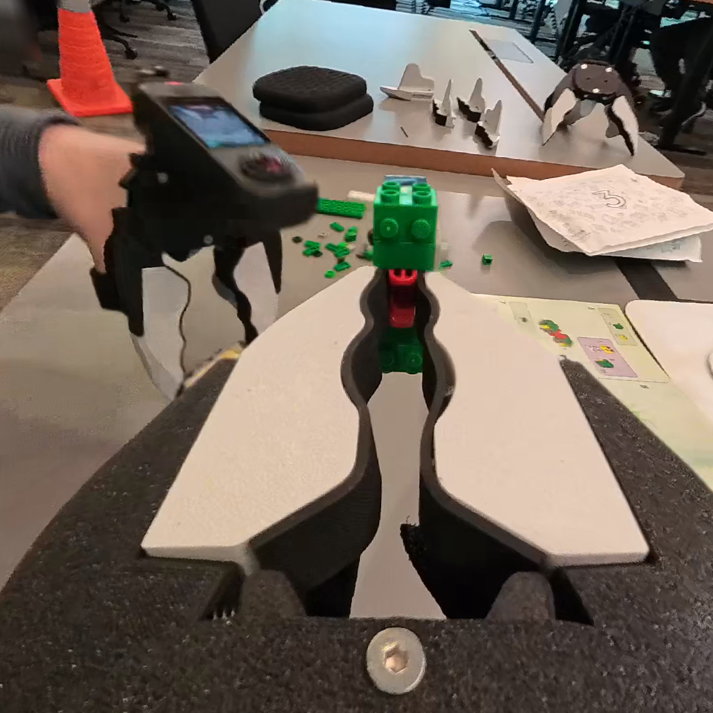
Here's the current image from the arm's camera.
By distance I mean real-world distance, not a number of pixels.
Question: Quick check: how far is the point at (166, 57) from the point at (385, 0)?
Answer: 161.4 centimeters

Question: Hey, which is nearer the camera, the point at (166, 57) or the point at (554, 279)?
Answer: The point at (554, 279)

Question: Of the point at (250, 173) and the point at (103, 294), which has the smaller depth?
Answer: The point at (250, 173)

Question: Need depth of the point at (687, 37) from the camera.
Answer: 284.1 centimeters

Question: Estimate the true distance between the point at (219, 63) and the point at (250, 173).
Answer: 80.9 centimeters

Question: Say which is nearer to the lens: the point at (219, 63) or the point at (385, 0).
Answer: The point at (219, 63)

Question: Say how far the point at (687, 37) is from the point at (103, 294).
Answer: 395.1 centimeters

